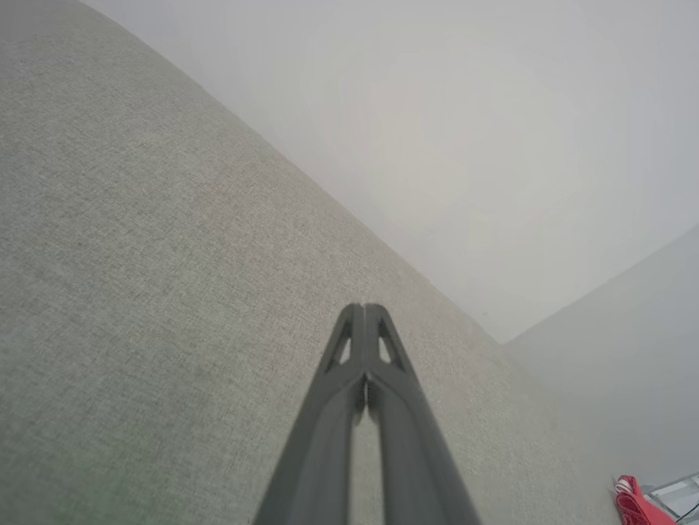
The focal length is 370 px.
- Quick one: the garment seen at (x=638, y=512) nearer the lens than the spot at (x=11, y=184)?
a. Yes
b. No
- b
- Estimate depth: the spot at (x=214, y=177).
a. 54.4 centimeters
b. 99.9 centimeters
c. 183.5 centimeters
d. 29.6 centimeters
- d
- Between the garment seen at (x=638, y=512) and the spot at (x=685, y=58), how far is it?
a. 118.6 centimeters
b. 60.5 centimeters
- b
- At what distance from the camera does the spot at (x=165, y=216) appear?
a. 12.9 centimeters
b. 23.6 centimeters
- b
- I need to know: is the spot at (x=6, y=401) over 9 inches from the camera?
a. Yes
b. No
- b
